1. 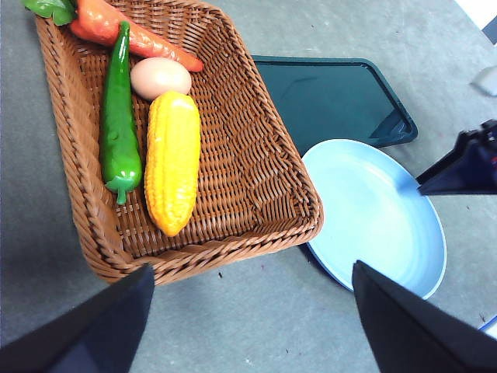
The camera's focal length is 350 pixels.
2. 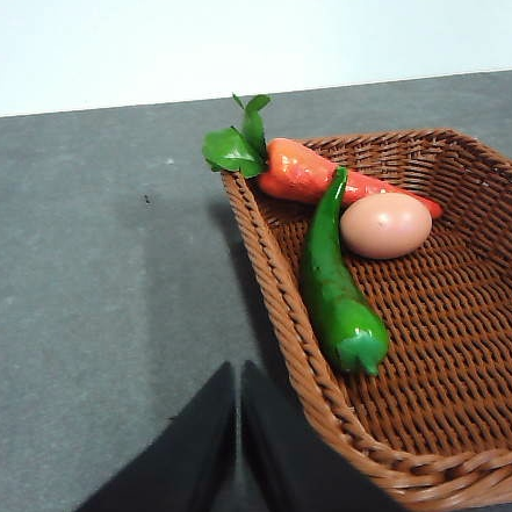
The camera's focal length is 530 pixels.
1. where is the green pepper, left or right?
right
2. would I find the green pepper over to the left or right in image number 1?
left
